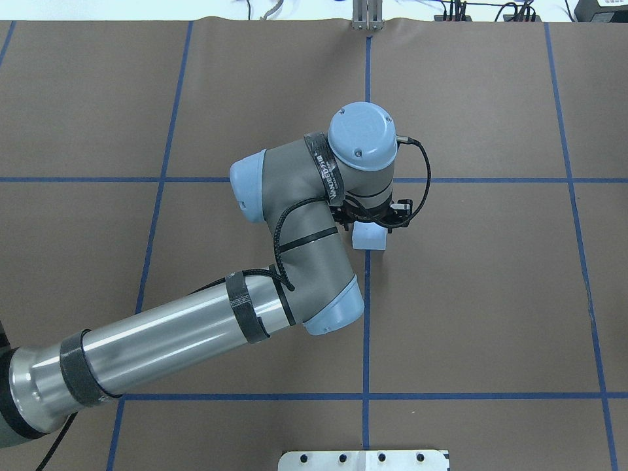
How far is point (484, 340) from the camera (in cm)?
79.2
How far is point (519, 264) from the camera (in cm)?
84.2
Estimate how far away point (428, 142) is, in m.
0.930
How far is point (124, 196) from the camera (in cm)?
88.4
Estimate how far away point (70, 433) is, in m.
0.731
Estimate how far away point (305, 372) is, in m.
0.768
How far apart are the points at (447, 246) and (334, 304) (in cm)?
38.7
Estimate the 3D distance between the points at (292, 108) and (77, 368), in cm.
65.0
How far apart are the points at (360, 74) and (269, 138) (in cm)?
24.3
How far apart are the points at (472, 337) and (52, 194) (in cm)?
83.5
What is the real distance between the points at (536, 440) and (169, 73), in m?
1.007
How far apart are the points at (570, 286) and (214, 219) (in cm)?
67.0
